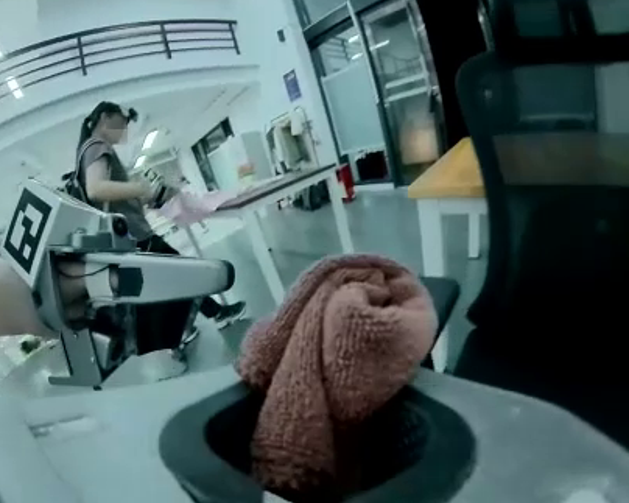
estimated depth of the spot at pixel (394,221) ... 2.21 m
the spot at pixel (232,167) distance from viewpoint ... 4.37 m
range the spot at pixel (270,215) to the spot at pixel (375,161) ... 1.92 m
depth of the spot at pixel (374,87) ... 2.65 m
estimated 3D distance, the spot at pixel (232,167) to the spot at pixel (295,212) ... 1.84 m
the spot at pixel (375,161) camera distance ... 3.39 m
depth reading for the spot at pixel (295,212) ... 3.61 m
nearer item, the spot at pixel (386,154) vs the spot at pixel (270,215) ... The spot at pixel (386,154)
